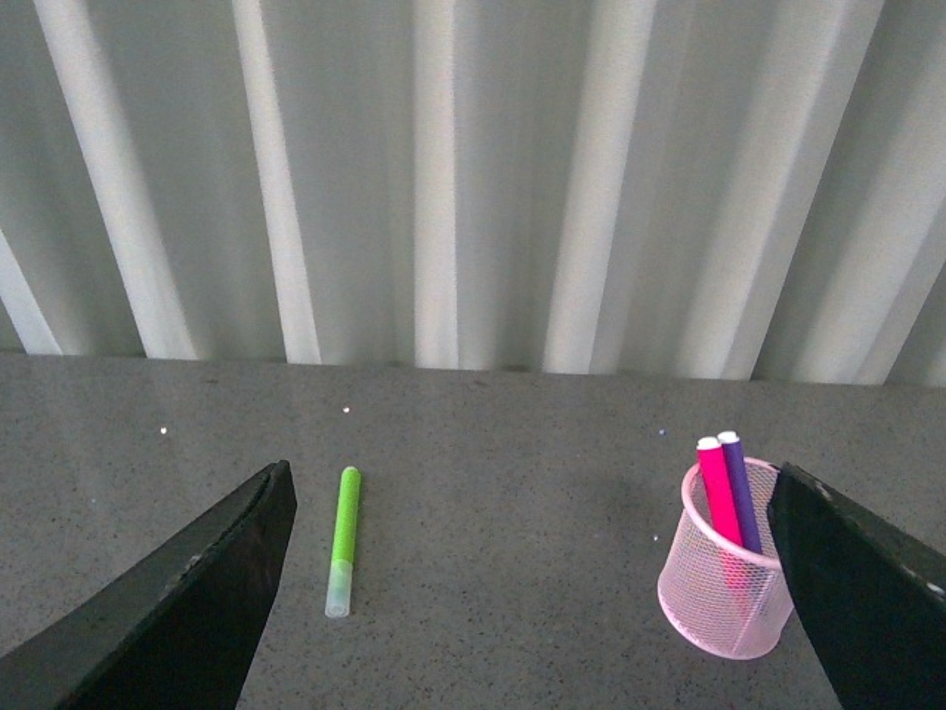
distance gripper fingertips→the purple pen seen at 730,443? Around 31.5 centimeters
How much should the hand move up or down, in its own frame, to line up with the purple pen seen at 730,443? Down by 16.2 centimeters
